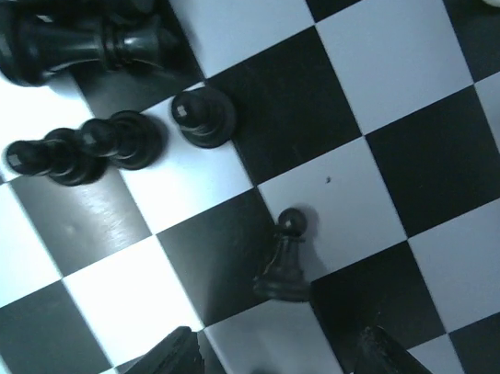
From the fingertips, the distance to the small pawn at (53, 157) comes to 7.2 cm.
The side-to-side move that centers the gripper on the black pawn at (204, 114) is 1.6 cm to the left.
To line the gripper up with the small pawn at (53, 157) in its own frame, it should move 5.3 cm to the left and 4.8 cm up.
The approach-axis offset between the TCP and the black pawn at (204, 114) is 0.9 cm.
